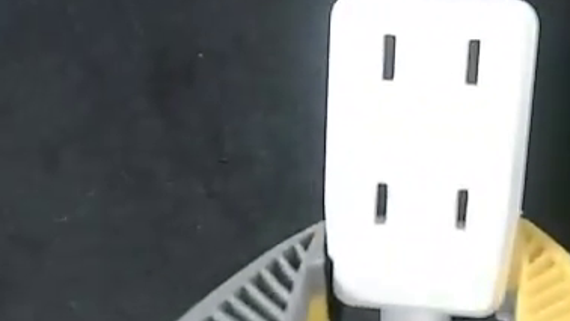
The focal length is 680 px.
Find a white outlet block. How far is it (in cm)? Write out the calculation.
Position in the image: (430, 148)
Edge pixels: (327, 147), (525, 159)
Size in the image = √((525 - 327)² + (159 - 147)²) = 198 px
Real size ≈ 3.0 cm
Depth = focal length × real size / size in the image = 680 × 3.0 / 198 = 10.3 cm
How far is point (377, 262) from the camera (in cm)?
10.8
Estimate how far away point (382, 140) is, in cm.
10.4
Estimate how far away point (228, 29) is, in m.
0.146
